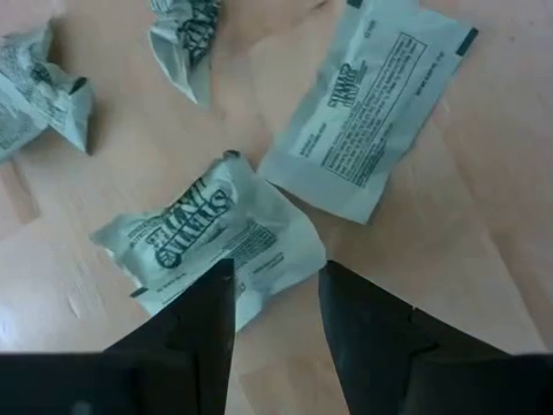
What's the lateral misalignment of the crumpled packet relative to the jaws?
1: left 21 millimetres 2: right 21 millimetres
1
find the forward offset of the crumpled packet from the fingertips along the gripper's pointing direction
7 millimetres.
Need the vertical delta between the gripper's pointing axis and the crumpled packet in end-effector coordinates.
Up 11 millimetres.
